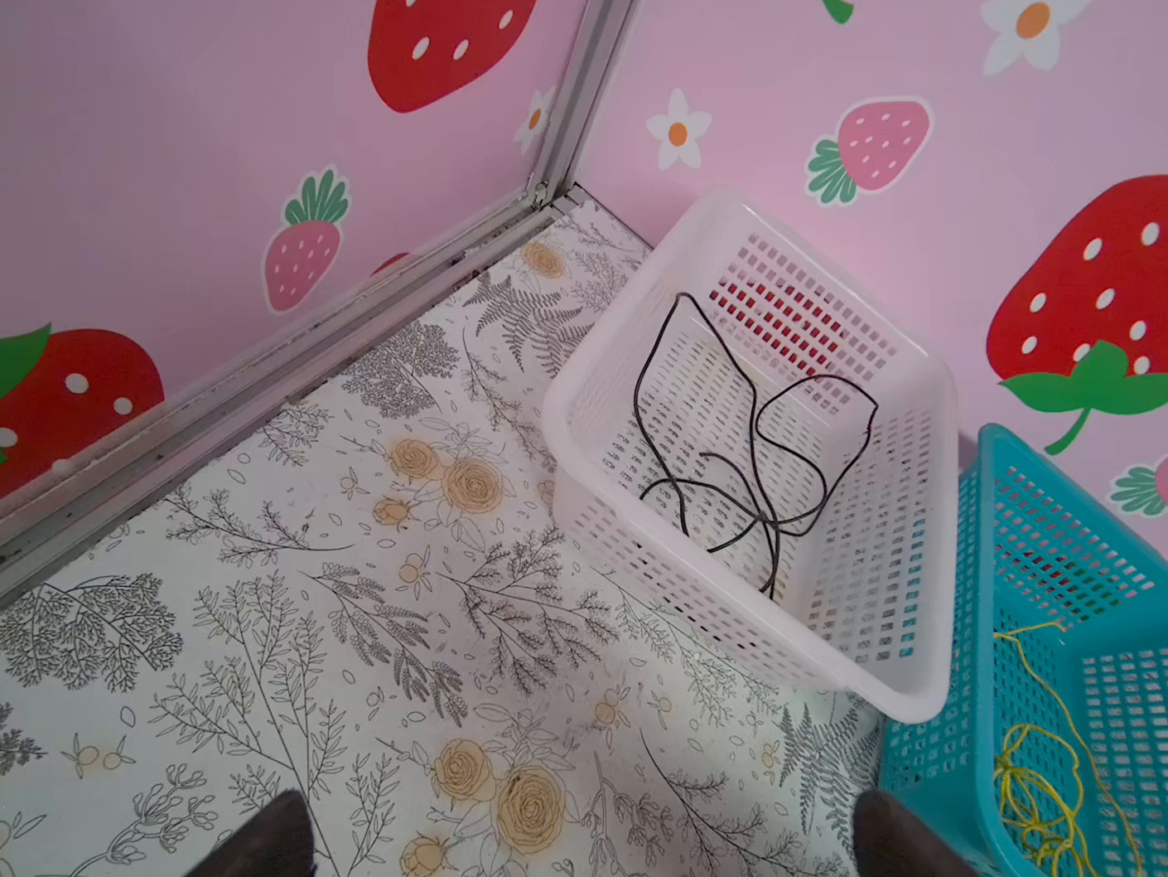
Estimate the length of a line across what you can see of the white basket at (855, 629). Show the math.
True span ≈ 26.2 cm
Edges: (599, 320), (953, 591)
Apparent span = sqrt((953 - 599)^2 + (591 - 320)^2) = 446 px
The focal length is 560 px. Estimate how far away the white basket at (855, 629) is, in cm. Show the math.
Distance = focal length * true span / apparent span = 560 * 26.2 / 446 = 32.9 cm
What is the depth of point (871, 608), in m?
0.364
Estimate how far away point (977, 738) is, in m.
0.292
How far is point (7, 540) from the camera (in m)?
0.289
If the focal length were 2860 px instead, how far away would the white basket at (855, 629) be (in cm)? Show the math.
Distance = focal length * true span / apparent span = 2860 * 26.2 / 446 = 168.0 cm
